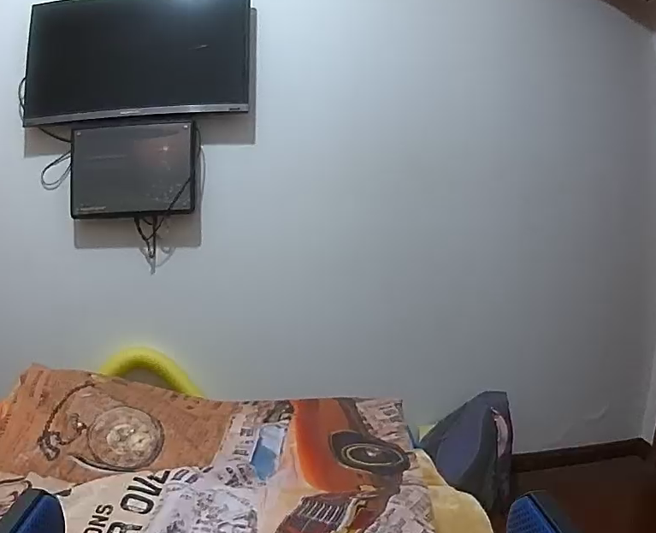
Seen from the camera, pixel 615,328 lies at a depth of 6 ft.
